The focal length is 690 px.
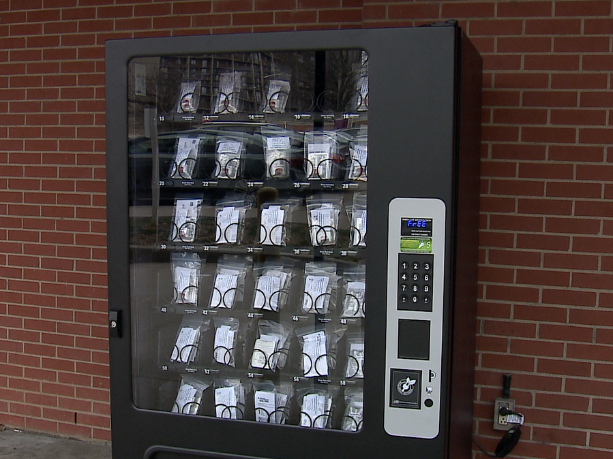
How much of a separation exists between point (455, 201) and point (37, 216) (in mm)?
2536

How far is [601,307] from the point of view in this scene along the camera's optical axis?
9.92 feet

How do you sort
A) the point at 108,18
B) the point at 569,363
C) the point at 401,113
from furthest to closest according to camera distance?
the point at 108,18 → the point at 569,363 → the point at 401,113

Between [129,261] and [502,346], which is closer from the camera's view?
[129,261]

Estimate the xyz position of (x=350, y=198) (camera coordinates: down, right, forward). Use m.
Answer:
(-0.12, 0.17, 2.67)

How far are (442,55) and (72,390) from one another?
2837mm

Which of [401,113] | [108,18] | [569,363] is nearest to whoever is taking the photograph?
[401,113]

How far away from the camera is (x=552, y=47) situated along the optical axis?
2992mm

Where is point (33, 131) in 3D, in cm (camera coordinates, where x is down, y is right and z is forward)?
(-56, -156, 384)

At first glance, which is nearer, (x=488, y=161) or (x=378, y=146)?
(x=378, y=146)

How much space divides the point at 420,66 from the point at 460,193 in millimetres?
466

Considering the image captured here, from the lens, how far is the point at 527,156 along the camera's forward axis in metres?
3.05

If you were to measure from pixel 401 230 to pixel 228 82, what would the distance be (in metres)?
0.93

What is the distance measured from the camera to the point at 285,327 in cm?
279

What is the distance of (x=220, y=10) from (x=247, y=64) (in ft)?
3.33

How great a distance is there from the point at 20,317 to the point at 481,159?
8.94 feet

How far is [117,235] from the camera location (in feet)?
8.54

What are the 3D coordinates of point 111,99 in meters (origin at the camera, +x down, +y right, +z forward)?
(-0.49, -0.74, 2.56)

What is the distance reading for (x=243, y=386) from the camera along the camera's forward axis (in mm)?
2797

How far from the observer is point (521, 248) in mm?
3072

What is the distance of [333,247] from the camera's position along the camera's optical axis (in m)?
2.61

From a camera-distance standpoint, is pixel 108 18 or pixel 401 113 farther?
pixel 108 18

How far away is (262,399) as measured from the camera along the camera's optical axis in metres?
2.75
